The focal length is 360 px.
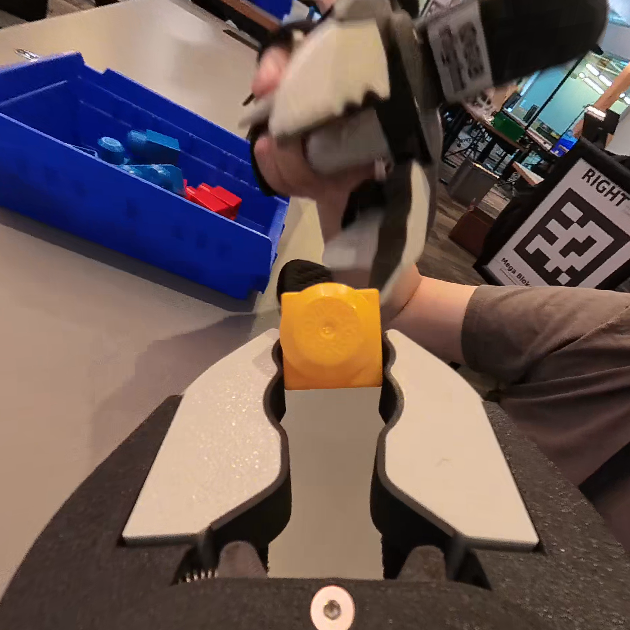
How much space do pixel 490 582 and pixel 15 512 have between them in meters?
0.290

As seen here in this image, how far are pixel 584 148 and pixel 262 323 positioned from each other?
26.78 inches

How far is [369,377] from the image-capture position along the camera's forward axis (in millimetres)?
106

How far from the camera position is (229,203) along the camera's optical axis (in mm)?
536

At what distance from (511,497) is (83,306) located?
0.390 metres

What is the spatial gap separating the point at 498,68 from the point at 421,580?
9.66 inches

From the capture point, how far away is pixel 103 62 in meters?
0.829

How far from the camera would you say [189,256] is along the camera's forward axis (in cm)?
41.6

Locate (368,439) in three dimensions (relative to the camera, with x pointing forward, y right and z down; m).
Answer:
(0.384, 0.061, 0.141)

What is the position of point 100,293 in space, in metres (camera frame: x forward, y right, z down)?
(0.376, -0.209, -0.017)

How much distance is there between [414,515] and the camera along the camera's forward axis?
0.062m

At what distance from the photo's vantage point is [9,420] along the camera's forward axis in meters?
0.263

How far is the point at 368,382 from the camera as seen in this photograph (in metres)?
0.107

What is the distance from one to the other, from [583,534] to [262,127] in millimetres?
228

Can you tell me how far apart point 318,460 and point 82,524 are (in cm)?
30.2

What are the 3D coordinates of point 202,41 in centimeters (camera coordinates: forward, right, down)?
(127.8, -34.3, -84.1)

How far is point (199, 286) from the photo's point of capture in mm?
443

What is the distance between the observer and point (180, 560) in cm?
5.5
